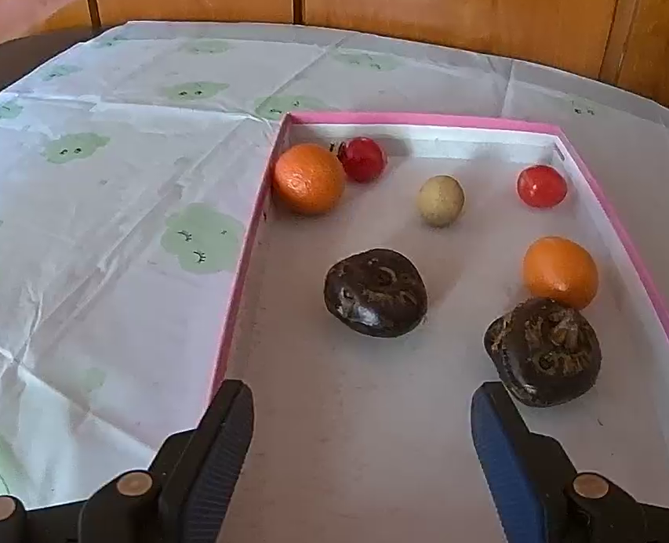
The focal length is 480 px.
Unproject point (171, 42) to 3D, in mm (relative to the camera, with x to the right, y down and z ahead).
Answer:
(-196, -269, 502)

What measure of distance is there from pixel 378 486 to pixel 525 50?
488mm

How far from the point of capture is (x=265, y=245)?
0.792 ft

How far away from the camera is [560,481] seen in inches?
2.94

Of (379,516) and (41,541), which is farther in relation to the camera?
(379,516)

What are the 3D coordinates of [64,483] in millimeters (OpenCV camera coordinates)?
(-109, 85, 158)

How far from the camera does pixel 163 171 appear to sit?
309mm

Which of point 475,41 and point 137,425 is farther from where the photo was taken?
point 475,41

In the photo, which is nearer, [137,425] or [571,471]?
[571,471]

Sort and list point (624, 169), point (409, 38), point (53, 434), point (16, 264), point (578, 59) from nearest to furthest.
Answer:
point (53, 434)
point (16, 264)
point (624, 169)
point (578, 59)
point (409, 38)

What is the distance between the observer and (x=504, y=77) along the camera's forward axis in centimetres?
41.6

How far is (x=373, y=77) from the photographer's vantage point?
15.86 inches

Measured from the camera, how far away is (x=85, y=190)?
298 mm

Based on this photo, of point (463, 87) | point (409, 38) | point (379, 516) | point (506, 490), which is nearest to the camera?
point (506, 490)

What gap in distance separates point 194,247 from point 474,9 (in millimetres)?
411

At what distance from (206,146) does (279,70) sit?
13.6 centimetres

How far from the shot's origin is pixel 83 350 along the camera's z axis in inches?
8.03

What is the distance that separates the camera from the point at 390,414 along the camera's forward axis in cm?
18.2

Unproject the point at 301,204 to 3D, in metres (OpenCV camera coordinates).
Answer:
(-0.017, -0.035, 0.249)

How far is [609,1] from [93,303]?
21.14 inches

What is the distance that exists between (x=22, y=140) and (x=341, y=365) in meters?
0.365

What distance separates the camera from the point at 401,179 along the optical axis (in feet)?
0.951

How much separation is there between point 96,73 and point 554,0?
50.4 centimetres
